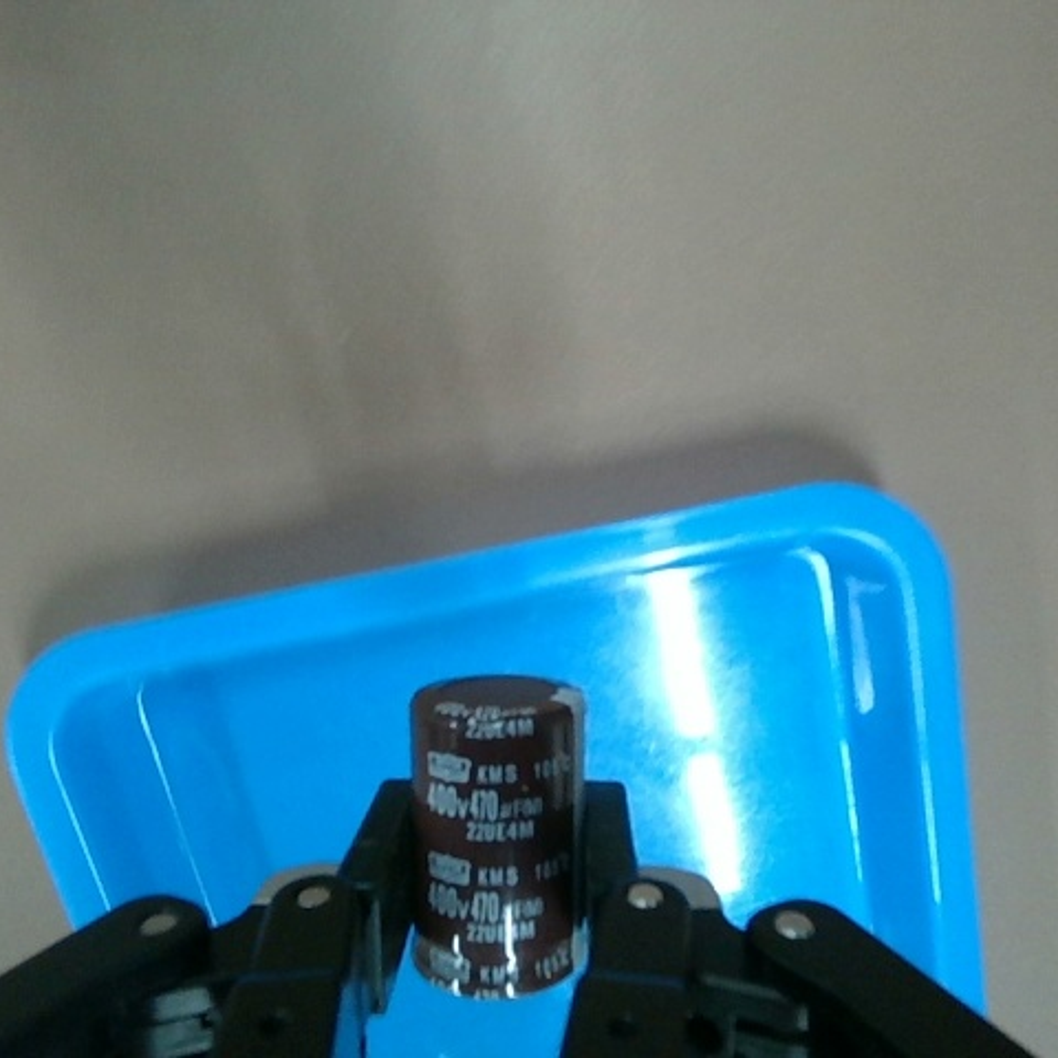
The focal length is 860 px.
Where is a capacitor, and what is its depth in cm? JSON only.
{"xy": [499, 781], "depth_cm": 12.7}
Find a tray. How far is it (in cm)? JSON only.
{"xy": [754, 644], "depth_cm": 26.3}
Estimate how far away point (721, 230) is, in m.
0.24
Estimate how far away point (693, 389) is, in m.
0.25
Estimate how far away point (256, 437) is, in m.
0.24
